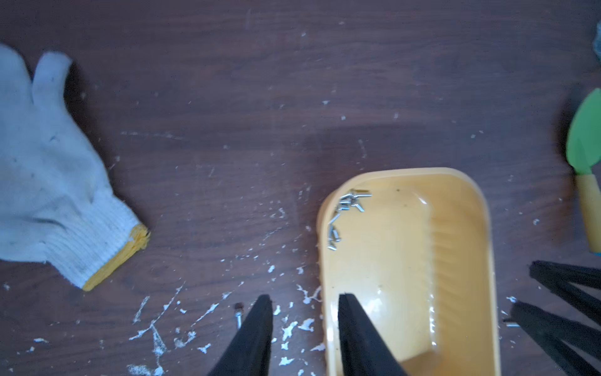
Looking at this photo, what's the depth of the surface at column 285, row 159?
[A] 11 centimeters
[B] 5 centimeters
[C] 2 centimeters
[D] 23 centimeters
[D]
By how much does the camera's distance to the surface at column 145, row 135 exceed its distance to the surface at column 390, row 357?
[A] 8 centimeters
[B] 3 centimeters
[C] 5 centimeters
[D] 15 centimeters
[D]
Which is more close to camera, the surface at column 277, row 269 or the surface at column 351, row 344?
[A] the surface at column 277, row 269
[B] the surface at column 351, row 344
[B]
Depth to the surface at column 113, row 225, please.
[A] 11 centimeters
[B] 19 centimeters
[B]
